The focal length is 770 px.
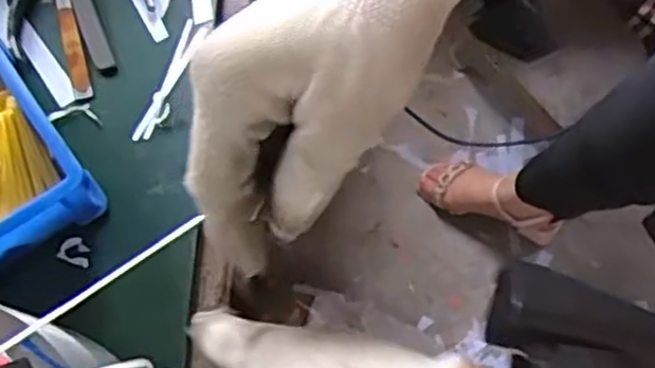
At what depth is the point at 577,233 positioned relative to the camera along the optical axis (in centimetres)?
122.9

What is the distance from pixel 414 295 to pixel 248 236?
99.8 centimetres

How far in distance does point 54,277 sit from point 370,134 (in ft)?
0.826

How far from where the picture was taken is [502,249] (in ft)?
4.084

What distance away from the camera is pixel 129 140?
1.486ft

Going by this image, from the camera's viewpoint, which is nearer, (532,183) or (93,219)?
(93,219)

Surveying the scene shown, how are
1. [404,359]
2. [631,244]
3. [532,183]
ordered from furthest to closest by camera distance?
[631,244], [532,183], [404,359]

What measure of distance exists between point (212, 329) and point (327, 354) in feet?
0.189

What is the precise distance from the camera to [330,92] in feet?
0.767

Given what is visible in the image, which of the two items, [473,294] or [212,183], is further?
[473,294]

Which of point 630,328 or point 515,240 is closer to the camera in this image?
point 630,328

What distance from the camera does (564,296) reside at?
0.287 meters

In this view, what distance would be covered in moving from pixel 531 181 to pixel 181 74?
29.55 inches

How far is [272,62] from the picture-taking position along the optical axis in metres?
0.236

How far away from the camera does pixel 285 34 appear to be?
0.768ft

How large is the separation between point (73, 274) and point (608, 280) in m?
1.008

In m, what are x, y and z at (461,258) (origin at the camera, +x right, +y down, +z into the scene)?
(0.217, 0.120, 1.233)

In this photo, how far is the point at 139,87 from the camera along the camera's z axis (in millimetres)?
464

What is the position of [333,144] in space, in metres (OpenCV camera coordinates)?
(0.002, -0.012, 0.242)

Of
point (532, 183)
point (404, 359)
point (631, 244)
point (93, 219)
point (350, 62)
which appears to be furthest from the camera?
point (631, 244)

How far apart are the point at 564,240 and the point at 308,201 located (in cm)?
105.8

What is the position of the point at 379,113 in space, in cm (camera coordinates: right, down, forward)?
(1.6, -2.2, 24.1)

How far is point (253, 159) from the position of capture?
0.253 m
